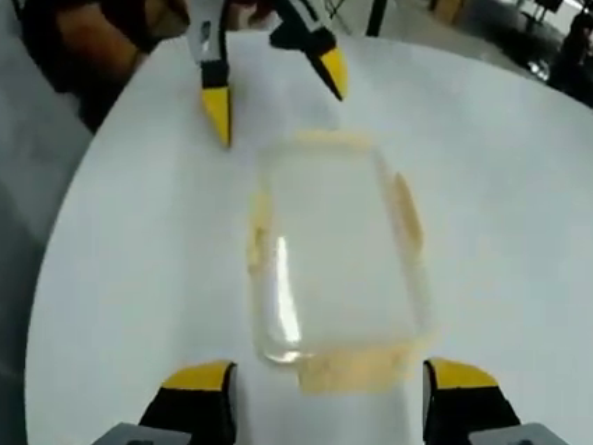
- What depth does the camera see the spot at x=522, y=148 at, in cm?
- 29.8 centimetres
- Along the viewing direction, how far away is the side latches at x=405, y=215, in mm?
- 215 millimetres
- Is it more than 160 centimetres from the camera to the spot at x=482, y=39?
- Yes
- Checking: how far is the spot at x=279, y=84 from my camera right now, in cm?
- 31.7 centimetres
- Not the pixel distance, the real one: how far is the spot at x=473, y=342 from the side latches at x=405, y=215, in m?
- 0.108 metres
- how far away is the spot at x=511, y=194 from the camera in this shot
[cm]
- 24.2 centimetres
